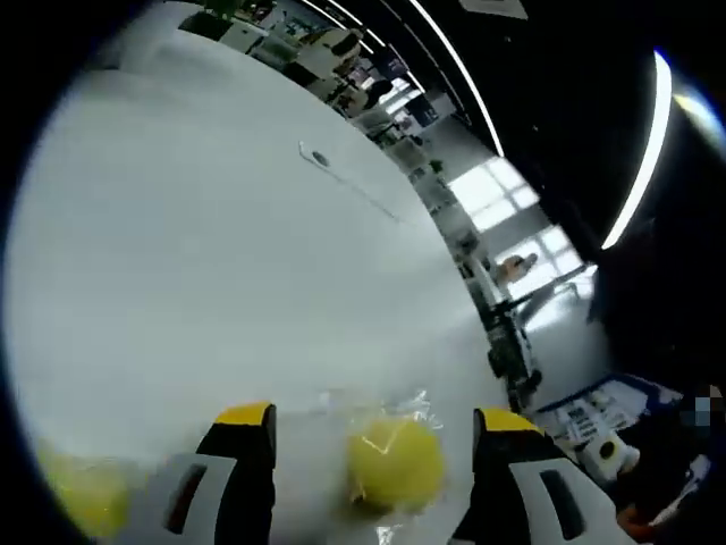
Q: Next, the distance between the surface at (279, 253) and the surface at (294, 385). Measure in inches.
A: 4.4
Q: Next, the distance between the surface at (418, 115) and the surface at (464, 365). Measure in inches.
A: 138.9
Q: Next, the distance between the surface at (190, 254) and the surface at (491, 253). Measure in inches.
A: 189.1
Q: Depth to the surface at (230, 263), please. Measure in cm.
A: 15.1
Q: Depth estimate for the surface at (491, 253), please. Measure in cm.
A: 422.9
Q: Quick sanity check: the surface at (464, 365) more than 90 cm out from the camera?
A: No.
